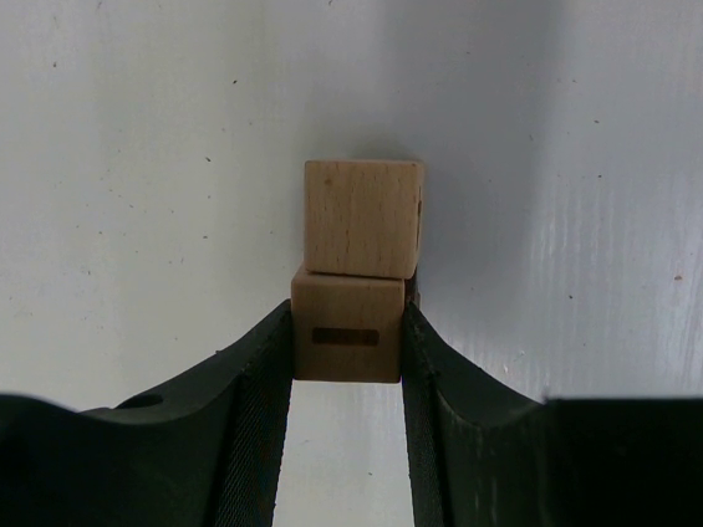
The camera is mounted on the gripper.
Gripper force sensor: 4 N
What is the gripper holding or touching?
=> It is gripping a wooden block with a dark slot-shaped mark on it.
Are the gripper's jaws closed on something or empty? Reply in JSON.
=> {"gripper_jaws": "closed on something"}
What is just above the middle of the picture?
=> a wooden block
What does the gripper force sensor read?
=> 4 N
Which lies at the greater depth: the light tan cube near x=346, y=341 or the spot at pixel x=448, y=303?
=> spot at pixel x=448, y=303
